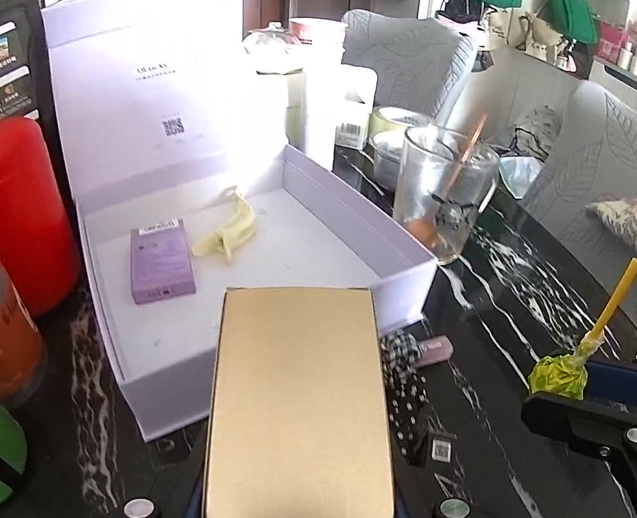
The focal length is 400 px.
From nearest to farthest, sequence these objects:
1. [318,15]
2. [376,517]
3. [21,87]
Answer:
[376,517]
[21,87]
[318,15]

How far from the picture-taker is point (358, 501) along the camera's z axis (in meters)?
0.076

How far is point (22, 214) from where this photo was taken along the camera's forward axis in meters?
0.223

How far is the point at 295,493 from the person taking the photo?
7.6 centimetres

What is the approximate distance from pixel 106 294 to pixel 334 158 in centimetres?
34.4

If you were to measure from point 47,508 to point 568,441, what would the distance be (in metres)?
0.267

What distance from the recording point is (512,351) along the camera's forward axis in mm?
285

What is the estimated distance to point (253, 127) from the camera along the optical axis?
15.52 inches

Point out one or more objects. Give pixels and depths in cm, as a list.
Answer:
- long gold box (295, 449): 8.3 cm
- black marble table (520, 307): 32.7 cm
- open white gift box (333, 198): 36.2 cm
- small purple box (159, 267): 29.7 cm
- red canister (11, 211): 21.3 cm

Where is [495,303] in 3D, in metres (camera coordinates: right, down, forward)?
(0.159, 0.034, 0.328)

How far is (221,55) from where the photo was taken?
1.337 feet

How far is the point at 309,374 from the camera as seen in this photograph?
0.315ft

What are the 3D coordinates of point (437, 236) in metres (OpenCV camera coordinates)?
(0.103, -0.022, 0.336)

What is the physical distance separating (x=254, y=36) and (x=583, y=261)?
566mm

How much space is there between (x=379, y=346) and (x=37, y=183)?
0.876 ft

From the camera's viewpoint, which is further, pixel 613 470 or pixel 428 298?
pixel 428 298

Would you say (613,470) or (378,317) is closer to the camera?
(613,470)

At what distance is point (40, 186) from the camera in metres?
0.237
